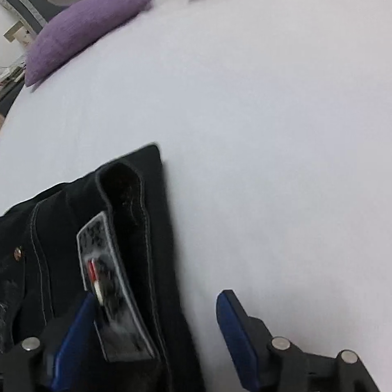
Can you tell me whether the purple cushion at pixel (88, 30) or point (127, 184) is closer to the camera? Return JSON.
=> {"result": "point (127, 184)"}
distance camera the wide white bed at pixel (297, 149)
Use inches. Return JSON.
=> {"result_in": 7.2}
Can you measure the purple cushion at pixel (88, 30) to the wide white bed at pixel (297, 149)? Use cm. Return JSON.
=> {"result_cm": 71.3}
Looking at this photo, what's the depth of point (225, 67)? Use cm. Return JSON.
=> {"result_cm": 27.7}
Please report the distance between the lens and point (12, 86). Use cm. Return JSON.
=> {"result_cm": 126.2}
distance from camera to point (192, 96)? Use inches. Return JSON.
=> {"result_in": 10.5}
